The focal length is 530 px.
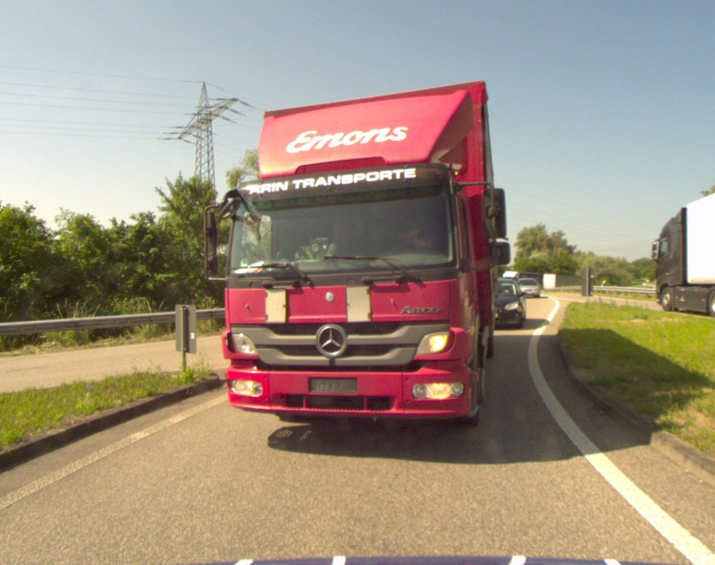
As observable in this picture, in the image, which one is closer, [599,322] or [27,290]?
[599,322]

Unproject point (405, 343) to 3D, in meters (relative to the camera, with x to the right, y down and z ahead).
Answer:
(0.38, 0.49, 4.24)

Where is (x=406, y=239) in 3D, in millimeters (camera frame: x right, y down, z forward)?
(473, -417, 5242)

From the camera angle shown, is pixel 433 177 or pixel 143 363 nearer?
pixel 433 177

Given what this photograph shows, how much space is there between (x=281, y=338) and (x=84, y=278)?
68.7ft

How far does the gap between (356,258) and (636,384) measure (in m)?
4.41

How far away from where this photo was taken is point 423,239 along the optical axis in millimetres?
5525

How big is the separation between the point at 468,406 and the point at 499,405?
112 inches

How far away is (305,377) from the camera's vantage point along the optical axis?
4432mm

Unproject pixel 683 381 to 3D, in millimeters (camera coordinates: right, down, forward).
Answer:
(3970, 1211, 6594)

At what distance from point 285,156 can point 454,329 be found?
2.40m

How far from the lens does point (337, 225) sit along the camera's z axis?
5.80m

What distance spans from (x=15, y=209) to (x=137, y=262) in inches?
317

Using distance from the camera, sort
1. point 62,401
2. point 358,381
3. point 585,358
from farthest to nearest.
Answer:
point 585,358
point 62,401
point 358,381

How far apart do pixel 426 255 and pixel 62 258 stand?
19.2m

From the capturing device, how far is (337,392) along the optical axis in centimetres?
458

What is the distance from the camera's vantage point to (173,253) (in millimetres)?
25119

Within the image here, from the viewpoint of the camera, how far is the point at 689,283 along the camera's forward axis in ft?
63.9

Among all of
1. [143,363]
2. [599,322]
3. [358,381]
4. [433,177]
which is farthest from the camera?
[599,322]

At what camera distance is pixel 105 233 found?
832 inches

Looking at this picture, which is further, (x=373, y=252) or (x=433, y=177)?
(x=373, y=252)

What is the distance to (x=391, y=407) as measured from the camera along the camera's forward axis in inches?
168

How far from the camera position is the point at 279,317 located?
448 centimetres
